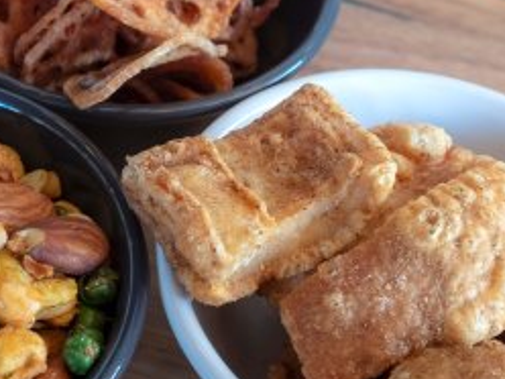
Let me know the depth of the almond at pixel 1,204.
39.7 cm.
What's the overall length of the crispy snack piece at pixel 261,196?
5.8 cm.
Please work out how wide the crispy snack piece at pixel 261,196 is.
3.6 cm.
How far does the black bowl at pixel 174,117 sit from the almond at pixel 1,204?
5.9 cm.
